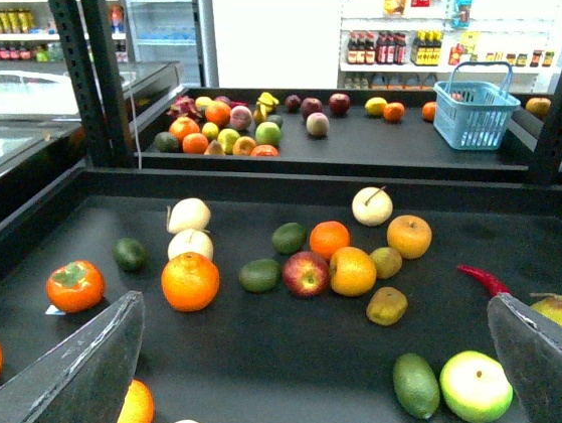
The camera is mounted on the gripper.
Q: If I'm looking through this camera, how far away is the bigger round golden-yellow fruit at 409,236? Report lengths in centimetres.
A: ~77.7 centimetres
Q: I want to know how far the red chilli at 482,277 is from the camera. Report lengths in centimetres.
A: ~72.9 centimetres
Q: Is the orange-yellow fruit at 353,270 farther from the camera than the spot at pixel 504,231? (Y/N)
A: N
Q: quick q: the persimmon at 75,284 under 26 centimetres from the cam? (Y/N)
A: N
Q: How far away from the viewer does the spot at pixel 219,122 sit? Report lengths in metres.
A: ~1.585 metres
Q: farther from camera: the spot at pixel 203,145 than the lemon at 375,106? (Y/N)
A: N
